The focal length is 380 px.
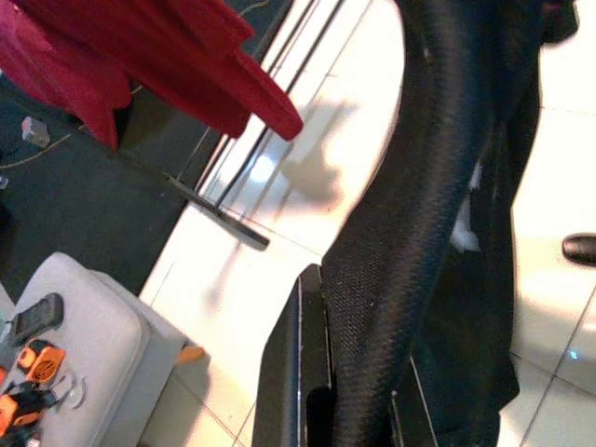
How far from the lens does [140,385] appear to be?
0.924 meters

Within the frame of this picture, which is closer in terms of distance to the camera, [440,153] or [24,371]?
[440,153]

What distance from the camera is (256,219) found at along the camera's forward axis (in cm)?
119.9

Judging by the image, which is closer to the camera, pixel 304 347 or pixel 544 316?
pixel 304 347

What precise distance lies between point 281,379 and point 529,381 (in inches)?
35.38

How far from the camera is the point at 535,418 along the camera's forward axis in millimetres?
755

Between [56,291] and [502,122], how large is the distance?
47.00 inches

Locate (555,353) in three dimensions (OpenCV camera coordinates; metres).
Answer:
(0.519, 0.266, 0.766)

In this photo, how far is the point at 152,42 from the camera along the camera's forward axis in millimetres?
746

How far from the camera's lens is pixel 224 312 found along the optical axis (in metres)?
1.151

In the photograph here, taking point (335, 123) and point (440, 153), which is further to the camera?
point (335, 123)

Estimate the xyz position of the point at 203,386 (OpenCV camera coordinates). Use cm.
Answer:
(-28.5, 48.0, 110.6)

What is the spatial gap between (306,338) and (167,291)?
1315 millimetres

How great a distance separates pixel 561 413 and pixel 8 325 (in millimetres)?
1352

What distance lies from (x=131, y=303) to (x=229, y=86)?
654mm

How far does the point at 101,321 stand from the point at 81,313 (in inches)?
3.27

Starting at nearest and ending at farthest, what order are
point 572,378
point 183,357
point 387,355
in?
1. point 387,355
2. point 572,378
3. point 183,357

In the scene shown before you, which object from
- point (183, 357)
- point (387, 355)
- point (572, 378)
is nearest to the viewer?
point (387, 355)

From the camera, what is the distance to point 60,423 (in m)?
0.860

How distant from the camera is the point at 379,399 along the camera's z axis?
61 mm

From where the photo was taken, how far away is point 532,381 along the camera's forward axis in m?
0.773

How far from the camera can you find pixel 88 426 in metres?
0.842

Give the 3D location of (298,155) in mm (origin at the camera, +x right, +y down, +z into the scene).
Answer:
(-7, -213, 1206)
